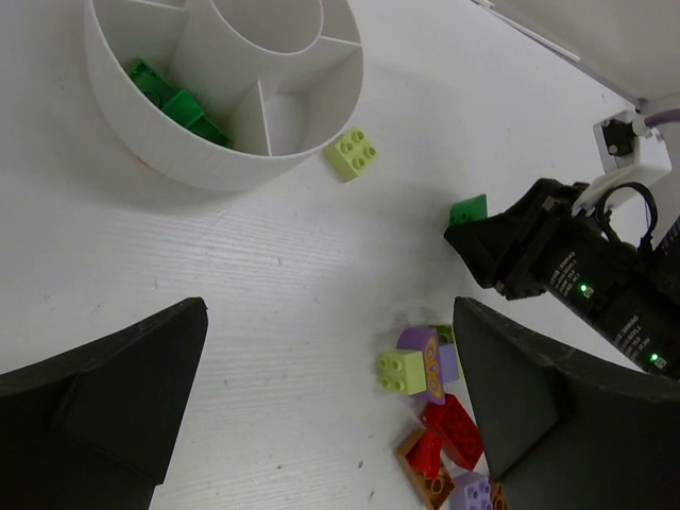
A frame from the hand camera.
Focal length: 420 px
Prompt: If the green lego at (353, 153) were nudged slightly to the right in the image, would the gap between it and the lilac brick at (471, 494) in the photo shrink?
Response: yes

Prompt: Knock the lilac brick at (471, 494) into the green lego at (353, 153): which way does the green lego at (353, 153) go on camera, left or right?
Response: left

